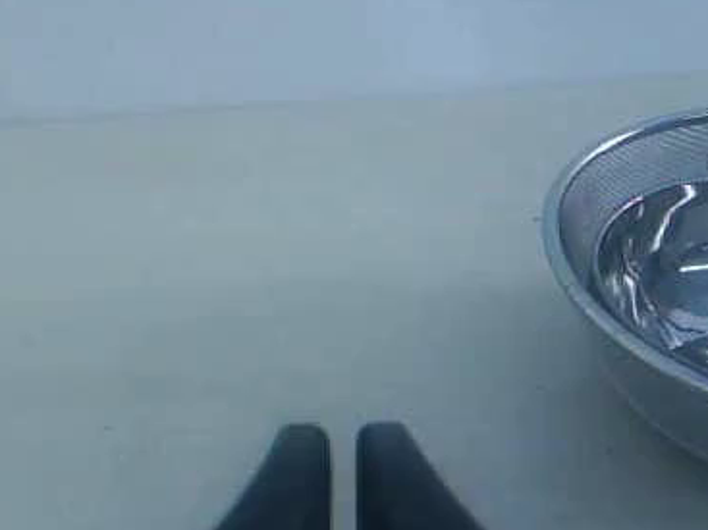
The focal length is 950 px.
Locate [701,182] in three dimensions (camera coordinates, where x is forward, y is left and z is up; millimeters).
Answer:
(417, -151, 36)

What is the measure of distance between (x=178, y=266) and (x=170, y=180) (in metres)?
0.106

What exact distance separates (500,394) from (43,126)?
1.380ft

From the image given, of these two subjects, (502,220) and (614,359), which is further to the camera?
(502,220)

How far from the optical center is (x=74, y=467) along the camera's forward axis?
14.92 inches

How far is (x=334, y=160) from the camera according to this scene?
614mm

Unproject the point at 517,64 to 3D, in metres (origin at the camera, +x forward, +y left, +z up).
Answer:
(0.689, -0.118, 0.145)

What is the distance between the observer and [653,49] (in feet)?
2.260

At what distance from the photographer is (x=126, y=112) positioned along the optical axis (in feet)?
2.260

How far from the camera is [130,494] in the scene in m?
0.366

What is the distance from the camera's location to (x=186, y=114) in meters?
0.687

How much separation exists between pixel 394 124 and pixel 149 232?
20.4cm

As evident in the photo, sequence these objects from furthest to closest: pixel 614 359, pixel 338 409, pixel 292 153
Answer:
pixel 292 153
pixel 338 409
pixel 614 359

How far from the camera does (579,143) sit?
0.624 m

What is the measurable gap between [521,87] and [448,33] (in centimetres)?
7.2

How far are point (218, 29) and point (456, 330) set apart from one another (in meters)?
0.316

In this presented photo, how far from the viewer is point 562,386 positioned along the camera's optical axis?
0.414 meters

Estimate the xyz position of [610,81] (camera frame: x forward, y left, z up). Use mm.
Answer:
(706, -189, 135)

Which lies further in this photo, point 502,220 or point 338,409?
point 502,220

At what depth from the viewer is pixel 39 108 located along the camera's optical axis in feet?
2.239

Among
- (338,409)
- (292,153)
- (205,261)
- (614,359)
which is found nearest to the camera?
(614,359)

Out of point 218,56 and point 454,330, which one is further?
point 218,56

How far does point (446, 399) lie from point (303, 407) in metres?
0.062
